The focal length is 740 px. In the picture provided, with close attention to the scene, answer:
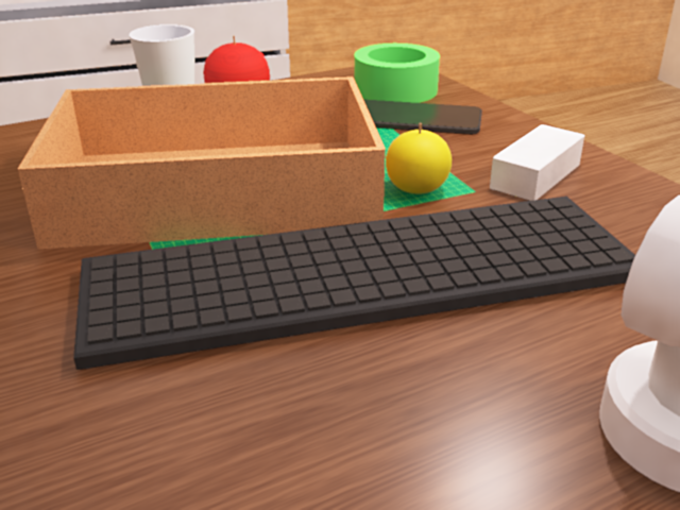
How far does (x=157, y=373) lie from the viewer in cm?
49.4

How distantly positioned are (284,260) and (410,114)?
1.223 ft

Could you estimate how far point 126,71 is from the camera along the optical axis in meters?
1.988

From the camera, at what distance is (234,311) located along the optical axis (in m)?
0.525

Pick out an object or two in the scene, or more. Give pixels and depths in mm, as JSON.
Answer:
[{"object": "box", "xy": [536, 163], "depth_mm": 700}, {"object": "phone", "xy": [426, 115], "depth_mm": 884}, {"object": "keyboard", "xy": [337, 278], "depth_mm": 561}]

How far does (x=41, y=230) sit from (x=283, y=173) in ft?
0.687

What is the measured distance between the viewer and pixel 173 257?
58.9 cm

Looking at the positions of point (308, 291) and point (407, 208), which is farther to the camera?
point (407, 208)

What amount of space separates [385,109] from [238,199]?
12.94 inches

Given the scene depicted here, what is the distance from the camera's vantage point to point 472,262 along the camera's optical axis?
0.580 meters

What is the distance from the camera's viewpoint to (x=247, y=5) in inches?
78.92

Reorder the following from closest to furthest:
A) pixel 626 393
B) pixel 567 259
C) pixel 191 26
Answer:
pixel 626 393 → pixel 567 259 → pixel 191 26

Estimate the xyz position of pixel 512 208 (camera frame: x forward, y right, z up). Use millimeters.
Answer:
(660, 154, 41)

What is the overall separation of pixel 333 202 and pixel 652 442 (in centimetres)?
33.7

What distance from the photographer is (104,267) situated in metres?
0.577

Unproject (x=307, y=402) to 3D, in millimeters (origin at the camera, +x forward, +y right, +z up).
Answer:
(469, -21, -93)

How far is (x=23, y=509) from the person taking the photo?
0.398 metres

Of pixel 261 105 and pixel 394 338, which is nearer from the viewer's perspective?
pixel 394 338
